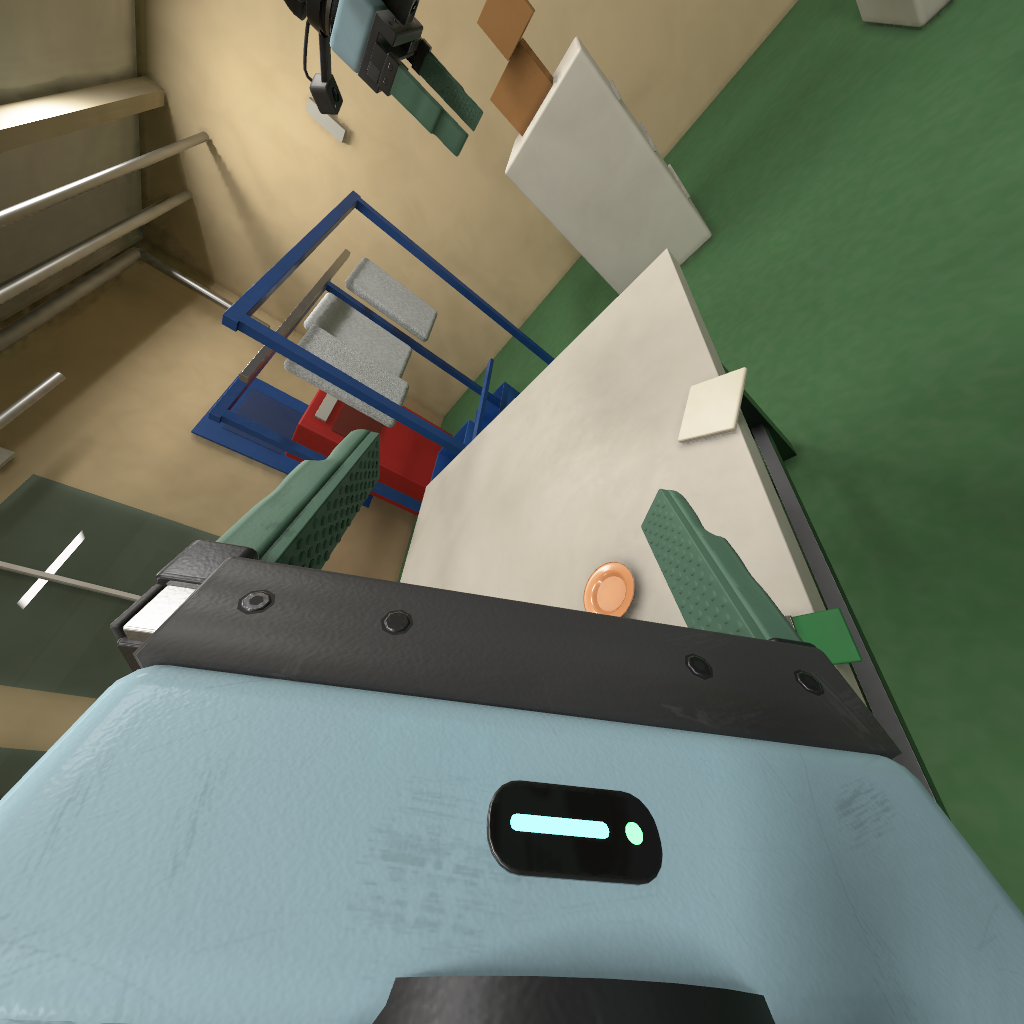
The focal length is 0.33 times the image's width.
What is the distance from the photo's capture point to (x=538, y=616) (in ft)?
0.21

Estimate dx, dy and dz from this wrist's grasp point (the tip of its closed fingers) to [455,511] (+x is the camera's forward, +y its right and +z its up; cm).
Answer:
(115.1, -19.9, -1.0)

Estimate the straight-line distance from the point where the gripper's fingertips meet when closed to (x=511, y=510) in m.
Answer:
0.83

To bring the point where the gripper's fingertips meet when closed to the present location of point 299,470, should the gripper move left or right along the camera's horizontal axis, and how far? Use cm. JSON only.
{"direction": "left", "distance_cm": 6.4}

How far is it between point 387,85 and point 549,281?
167.84 inches

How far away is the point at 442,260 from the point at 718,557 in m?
4.73

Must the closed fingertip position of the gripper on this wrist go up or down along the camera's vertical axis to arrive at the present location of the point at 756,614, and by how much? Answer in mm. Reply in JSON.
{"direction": "down", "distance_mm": 38}

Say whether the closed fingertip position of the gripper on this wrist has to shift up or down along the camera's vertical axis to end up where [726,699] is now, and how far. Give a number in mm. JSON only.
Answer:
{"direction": "down", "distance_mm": 41}

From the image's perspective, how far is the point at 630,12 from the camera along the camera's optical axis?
2606 millimetres

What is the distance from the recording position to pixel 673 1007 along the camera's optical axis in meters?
0.03

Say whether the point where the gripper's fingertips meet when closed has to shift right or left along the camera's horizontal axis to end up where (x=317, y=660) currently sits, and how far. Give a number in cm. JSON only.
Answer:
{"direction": "left", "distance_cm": 2.9}

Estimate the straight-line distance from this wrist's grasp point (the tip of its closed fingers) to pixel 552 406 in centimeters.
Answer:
94.4

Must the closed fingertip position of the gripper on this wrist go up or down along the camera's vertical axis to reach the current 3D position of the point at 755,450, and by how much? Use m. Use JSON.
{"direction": "up", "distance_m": 0.076}

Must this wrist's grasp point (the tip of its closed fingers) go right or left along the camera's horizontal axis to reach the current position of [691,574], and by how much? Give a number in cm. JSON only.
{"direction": "right", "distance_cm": 5.4}

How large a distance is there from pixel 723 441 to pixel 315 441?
3.62 m

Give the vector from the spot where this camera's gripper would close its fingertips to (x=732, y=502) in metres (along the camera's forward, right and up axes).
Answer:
(0.346, 0.289, 0.001)

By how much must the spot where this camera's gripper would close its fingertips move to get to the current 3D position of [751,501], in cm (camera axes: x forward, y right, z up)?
(32.6, 30.1, 0.2)

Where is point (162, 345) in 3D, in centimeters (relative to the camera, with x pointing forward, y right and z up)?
(367.9, -341.9, 162.9)

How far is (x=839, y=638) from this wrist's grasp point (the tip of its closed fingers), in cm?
38.5

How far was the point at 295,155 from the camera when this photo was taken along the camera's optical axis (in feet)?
11.03
